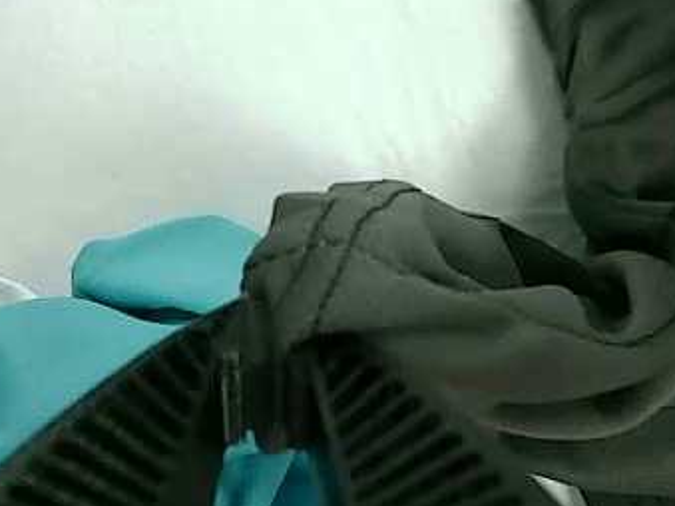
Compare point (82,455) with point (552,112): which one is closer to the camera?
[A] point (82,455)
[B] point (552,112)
A
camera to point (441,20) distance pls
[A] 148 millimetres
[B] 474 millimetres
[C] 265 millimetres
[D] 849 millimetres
C
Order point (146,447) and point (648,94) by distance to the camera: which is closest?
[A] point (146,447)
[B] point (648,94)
A
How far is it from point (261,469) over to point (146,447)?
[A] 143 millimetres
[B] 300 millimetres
A
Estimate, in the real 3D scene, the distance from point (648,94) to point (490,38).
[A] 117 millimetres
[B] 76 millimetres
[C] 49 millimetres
C
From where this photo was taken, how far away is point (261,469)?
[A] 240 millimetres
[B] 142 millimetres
A
